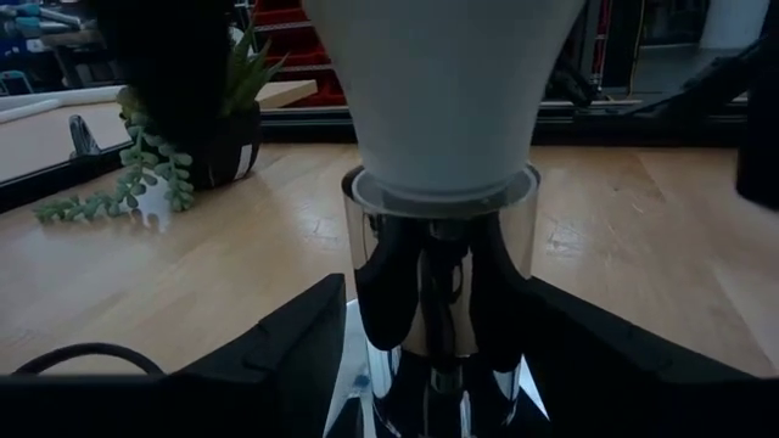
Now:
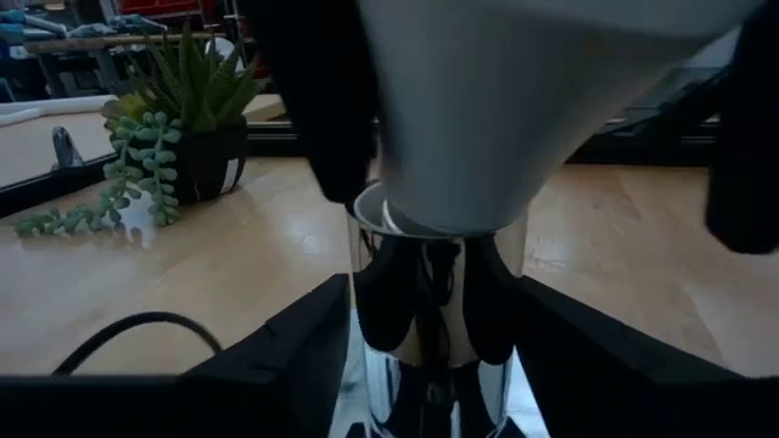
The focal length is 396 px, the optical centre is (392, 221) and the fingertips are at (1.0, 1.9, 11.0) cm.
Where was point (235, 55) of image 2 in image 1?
[246, 42]
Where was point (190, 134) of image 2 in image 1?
[205, 120]
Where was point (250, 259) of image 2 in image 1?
[265, 244]
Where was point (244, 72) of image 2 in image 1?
[255, 57]
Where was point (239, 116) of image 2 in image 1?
[252, 102]
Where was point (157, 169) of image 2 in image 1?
[172, 155]
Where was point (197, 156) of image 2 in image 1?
[212, 141]
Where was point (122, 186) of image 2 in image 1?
[138, 172]
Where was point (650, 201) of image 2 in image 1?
[674, 182]
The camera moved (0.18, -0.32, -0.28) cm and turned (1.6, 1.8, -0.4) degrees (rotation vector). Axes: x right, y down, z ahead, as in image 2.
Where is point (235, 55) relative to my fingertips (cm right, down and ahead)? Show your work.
In image 1: (246, 42)
Lens distortion: small
Without the rotation = (246, 42) rotated by (-1.6, -1.8, 0.4) degrees = (235, 52)
Parallax in y = 52 - 55 = -3 px, too small to triangulate
Depth by eye ≈ 28.5 cm
Right of the camera ≈ -11.4 cm
Down from the camera ≈ -12.1 cm
Offset = (right, down, depth) - fingertips = (-11.4, -12.1, 28.5) - (1.0, 1.9, 11.0) = (-12.4, -14.0, 17.5) cm
Would the fingertips close on that exact spot? no
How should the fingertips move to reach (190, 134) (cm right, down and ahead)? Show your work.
In image 1: (205, 120)
Lens distortion: small
Without the rotation = (205, 120) rotated by (-1.6, -1.8, 0.4) degrees = (192, 129)
Parallax in y = 129 - 134 = -5 px, too small to triangulate
Depth by eye ≈ 28.0 cm
Right of the camera = (x - centre x) × depth / focal length = (190 - 392) × 28.0 / 396 = -14.3 cm
Down from the camera = (y - centre y) × depth / focal length = (134 - 221) × 28.0 / 396 = -6.2 cm
Offset = (right, down, depth) - fingertips = (-14.3, -6.2, 28.0) - (1.0, 1.9, 11.0) = (-15.3, -8.1, 17.0) cm
Would the fingertips close on that exact spot? no
